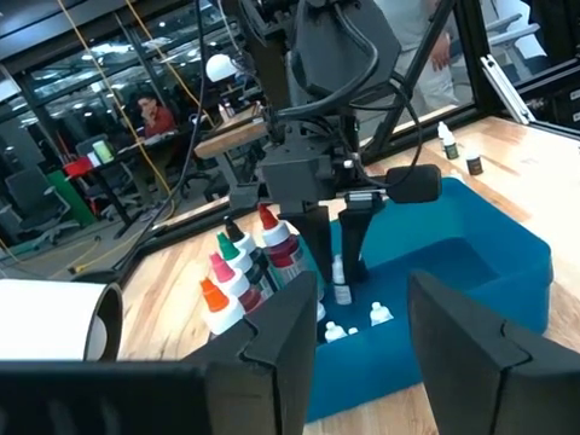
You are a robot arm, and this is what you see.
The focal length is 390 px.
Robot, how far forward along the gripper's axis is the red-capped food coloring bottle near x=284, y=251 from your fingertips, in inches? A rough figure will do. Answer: About 10 inches.
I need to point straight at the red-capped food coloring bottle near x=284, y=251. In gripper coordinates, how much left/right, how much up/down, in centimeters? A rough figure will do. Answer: Left by 6 centimeters; down by 10 centimeters.
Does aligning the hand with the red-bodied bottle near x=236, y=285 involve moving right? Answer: No.
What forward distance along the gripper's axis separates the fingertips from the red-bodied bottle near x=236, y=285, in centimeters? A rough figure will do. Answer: About 20 centimeters.
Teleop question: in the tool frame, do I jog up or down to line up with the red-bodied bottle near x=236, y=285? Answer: Down.
